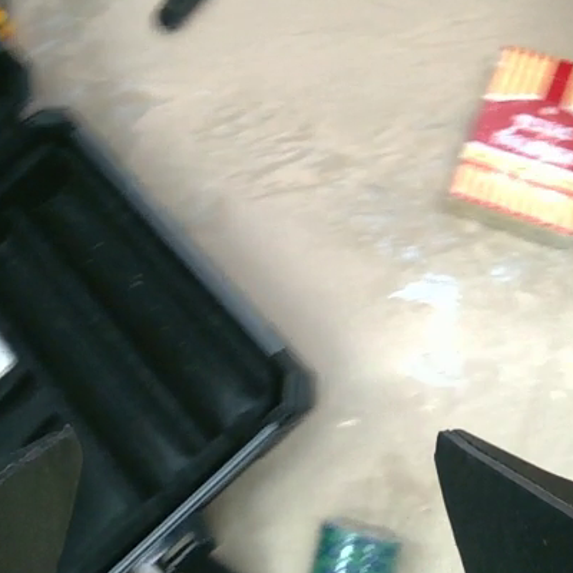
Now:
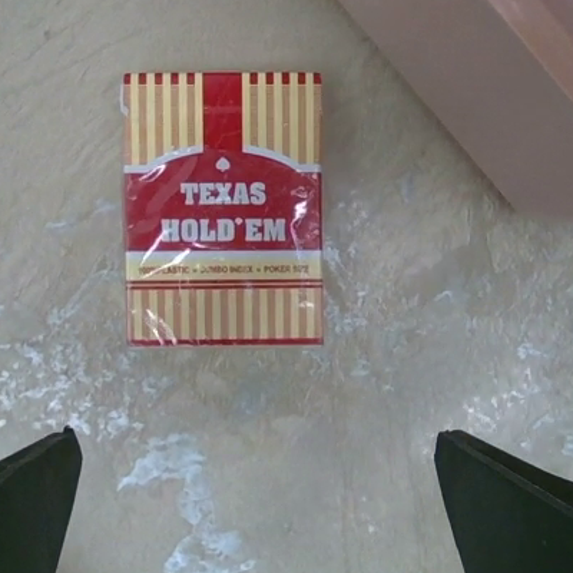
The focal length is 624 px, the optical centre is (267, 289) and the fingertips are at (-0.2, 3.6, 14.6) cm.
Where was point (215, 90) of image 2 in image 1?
[564, 69]
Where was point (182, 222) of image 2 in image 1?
[511, 135]
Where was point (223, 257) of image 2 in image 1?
[528, 163]
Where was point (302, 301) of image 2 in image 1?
[571, 205]
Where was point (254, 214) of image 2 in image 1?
[559, 144]
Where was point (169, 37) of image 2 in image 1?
[535, 43]
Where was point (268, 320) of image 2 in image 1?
[544, 209]
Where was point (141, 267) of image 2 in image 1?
[473, 152]
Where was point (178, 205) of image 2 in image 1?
[512, 125]
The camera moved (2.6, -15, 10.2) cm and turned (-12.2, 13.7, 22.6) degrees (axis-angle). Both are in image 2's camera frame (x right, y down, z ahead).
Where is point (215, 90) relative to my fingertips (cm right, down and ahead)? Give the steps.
In image 1: (564, 69)
Lens distortion: small
Without the rotation = (564, 69) rotated by (12.2, -13.7, -22.6) degrees = (288, -149)
Disparity in y = -149 - 90 = -239 px
Pixels from centre = -149 - 289 = -438 px
Depth = (focal length × move down - pixels from centre × move ahead) / disparity = (624 × (-15) - (-438) × 10.2) / (-239) = (-9360 - (-4467.6)) / (-239) = -4892.4 / (-239) = 20.5 cm
Right of the camera = (x - centre x) × depth / focal length = (215 - 267) × 20.5 / 624 = -1.7 cm
Down from the camera = (y - centre y) × depth / focal length = (90 - 289) × 20.5 / 624 = -6.5 cm
Offset = (right, down, depth) - fingertips = (-1.7, -6.5, 20.5) - (-0.2, 3.6, 14.6) = (-1.5, -10.1, 5.9) cm
If I closed now, would that point be between the fingertips? no
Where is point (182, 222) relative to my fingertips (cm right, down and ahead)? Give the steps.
In image 1: (511, 135)
Lens distortion: small
Without the rotation = (511, 135) rotated by (12.2, -13.7, -22.6) degrees = (263, -60)
Disparity in y = -60 - 222 = -282 px
Pixels from centre = -60 - 289 = -349 px
Depth = (focal length × move down - pixels from centre × move ahead) / disparity = (624 × (-15) - (-349) × 10.2) / (-282) = (-9360 - (-3559.8)) / (-282) = -5800.2 / (-282) = 20.6 cm
Right of the camera = (x - centre x) × depth / focal length = (182 - 267) × 20.6 / 624 = -2.8 cm
Down from the camera = (y - centre y) × depth / focal length = (222 - 289) × 20.6 / 624 = -2.2 cm
Offset = (right, down, depth) - fingertips = (-2.8, -2.2, 20.6) - (-0.2, 3.6, 14.6) = (-2.6, -5.8, 6.0) cm
If I closed now, would that point be between the fingertips? no
